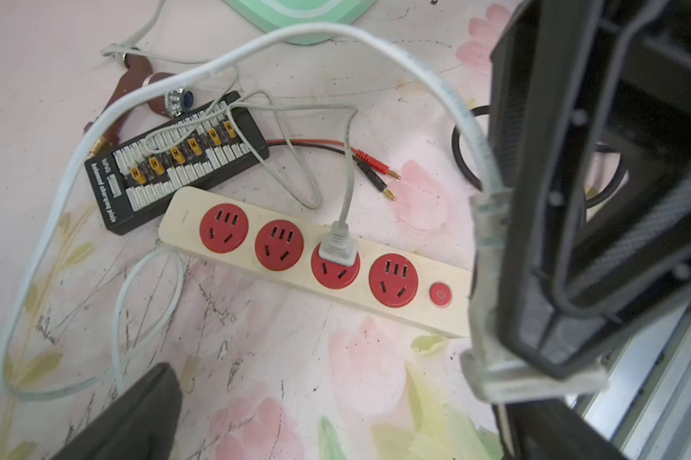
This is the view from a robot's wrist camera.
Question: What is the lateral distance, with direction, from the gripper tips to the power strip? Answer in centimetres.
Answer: 6.2cm to the right

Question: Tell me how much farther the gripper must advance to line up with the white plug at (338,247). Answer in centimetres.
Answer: 13.6cm

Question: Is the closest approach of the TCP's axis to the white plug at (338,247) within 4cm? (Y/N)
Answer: N

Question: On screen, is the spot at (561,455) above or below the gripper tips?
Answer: below

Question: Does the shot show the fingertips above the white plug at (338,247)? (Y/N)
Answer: N

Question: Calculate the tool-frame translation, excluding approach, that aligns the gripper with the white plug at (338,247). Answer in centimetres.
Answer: 0.1cm to the right; 5.6cm down

